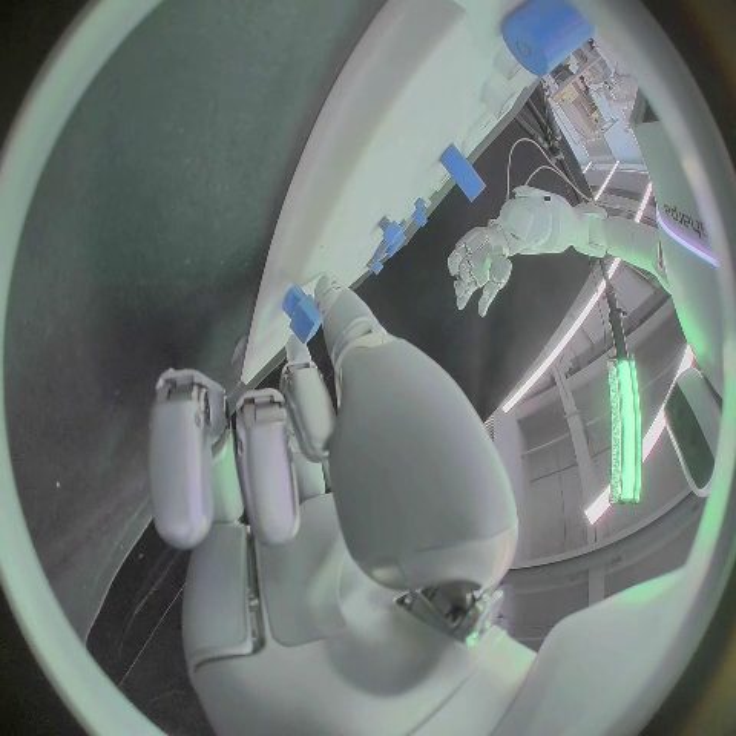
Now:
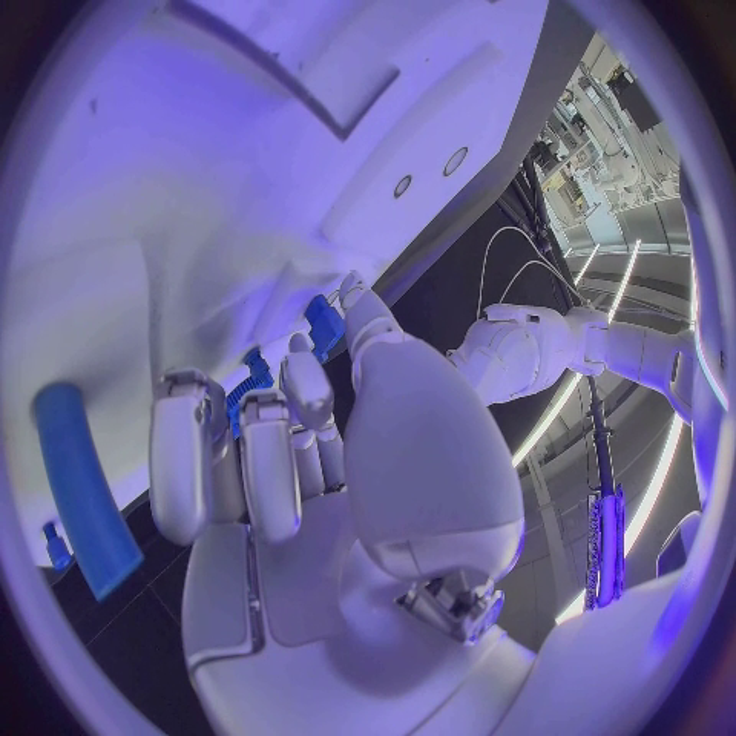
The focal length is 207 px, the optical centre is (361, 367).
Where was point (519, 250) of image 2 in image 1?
[532, 158]
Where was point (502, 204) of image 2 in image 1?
[518, 119]
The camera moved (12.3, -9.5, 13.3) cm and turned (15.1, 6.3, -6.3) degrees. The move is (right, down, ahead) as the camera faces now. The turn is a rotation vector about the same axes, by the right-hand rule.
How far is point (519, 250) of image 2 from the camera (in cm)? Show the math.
Same point in image 1: (532, 158)
Lens distortion: too large to triangulate
Depth ~ 54.5 cm
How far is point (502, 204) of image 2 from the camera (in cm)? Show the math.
Same point in image 1: (518, 119)
Lens distortion: too large to triangulate
Depth ~ 49.5 cm
